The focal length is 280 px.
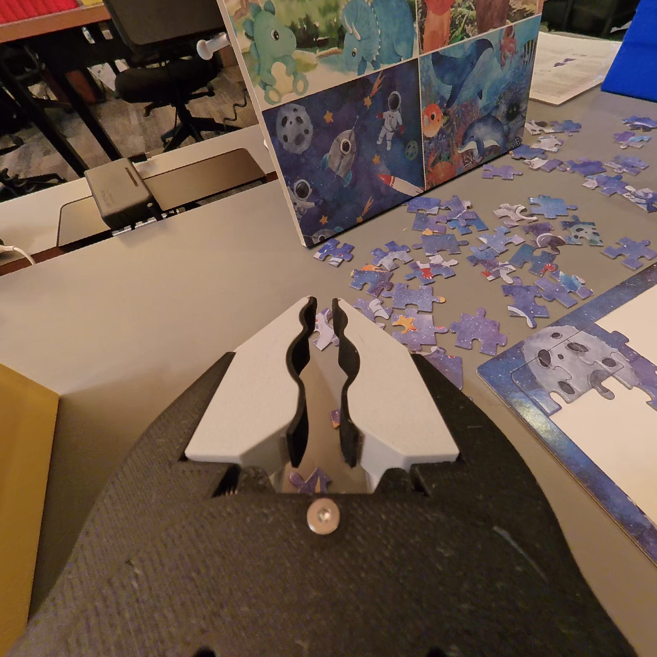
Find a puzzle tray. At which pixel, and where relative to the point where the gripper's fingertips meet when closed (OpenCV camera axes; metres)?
(533, 409), offset (0.128, 0.065, 0.019)

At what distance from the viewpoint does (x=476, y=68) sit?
26.4 cm

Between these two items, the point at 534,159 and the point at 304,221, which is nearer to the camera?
the point at 304,221

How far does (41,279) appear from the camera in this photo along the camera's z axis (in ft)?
0.93

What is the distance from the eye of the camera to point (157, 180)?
37.5 centimetres

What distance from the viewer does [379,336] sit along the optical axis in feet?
0.34

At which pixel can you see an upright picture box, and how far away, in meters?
[355,142], 0.243 meters

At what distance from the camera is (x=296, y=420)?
7.2cm

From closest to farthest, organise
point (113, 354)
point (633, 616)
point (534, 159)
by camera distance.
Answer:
point (633, 616)
point (113, 354)
point (534, 159)

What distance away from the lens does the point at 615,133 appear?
1.082ft

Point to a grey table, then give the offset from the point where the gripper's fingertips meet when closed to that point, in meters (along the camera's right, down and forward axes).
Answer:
(177,284), offset (-0.144, -0.027, 0.110)

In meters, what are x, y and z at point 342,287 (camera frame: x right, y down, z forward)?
(0.012, -0.036, 0.242)

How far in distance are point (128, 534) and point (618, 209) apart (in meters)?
0.41

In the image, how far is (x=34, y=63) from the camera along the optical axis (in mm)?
2050

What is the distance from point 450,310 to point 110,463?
26.2cm

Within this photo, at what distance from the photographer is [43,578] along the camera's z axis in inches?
5.83

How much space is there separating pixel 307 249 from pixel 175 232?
0.511 ft

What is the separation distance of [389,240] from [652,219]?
0.24 meters

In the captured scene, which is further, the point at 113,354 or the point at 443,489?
the point at 113,354

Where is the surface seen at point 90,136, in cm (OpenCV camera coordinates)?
(-196.4, -158.6, 227.5)
